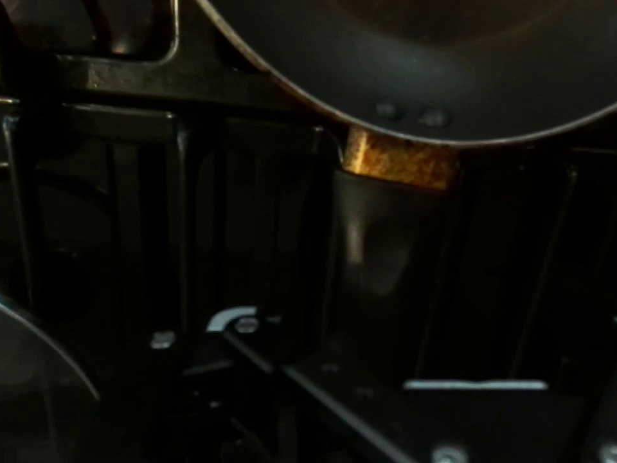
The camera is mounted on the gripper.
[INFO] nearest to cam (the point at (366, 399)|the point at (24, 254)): the point at (366, 399)
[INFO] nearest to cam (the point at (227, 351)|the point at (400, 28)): the point at (227, 351)
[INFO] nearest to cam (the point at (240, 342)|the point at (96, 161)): the point at (240, 342)
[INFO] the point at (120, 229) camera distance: 9.4 inches
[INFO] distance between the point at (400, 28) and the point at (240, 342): 5.3 inches
